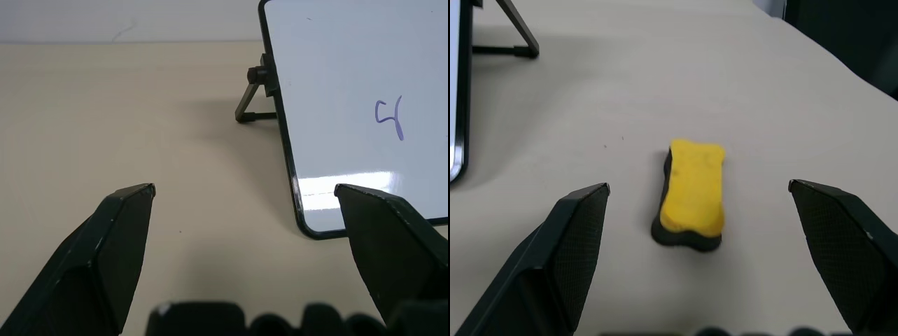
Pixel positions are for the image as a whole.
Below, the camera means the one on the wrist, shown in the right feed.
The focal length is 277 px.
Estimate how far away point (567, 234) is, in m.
0.066
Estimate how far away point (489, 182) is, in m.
0.153
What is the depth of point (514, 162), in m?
0.164
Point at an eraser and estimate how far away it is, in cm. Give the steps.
Location: (691, 197)
Endpoints: (662, 190), (721, 200)
Apparent size = √((721 − 662)² + (200 − 190)²) = 60 px
Actual size ≈ 3.2 cm
Distance = focal length × actual size / apparent size = 277 × 3.2 / 60 = 14.8 cm
